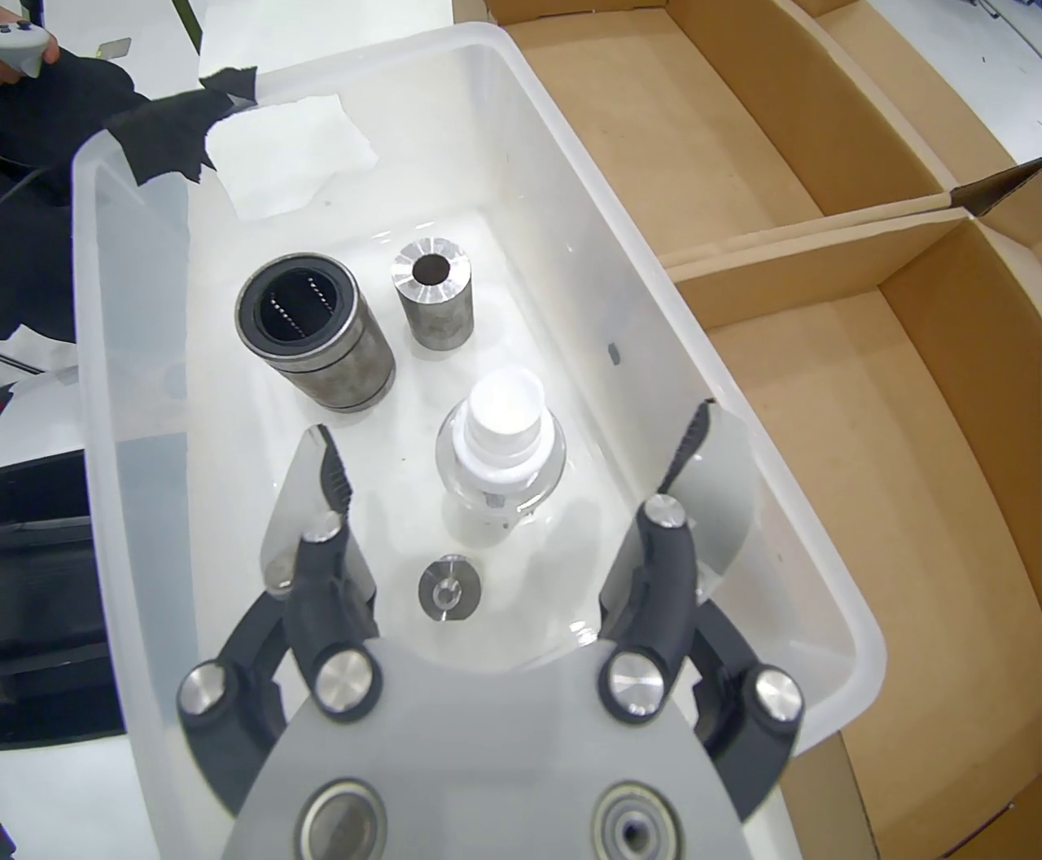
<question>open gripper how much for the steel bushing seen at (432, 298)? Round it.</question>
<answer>3 centimetres.</answer>
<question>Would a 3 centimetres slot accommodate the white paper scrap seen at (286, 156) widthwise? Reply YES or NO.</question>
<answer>NO.</answer>
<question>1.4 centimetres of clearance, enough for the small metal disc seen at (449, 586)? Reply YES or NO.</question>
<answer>NO.</answer>
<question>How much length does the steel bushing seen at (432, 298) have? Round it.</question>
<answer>6 centimetres.</answer>
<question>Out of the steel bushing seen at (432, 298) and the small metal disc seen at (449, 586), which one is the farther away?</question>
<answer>The steel bushing.</answer>
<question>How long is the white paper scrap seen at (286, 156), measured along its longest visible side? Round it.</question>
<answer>7 centimetres.</answer>
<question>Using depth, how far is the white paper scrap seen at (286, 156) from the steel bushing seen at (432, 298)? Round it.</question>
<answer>10 centimetres.</answer>
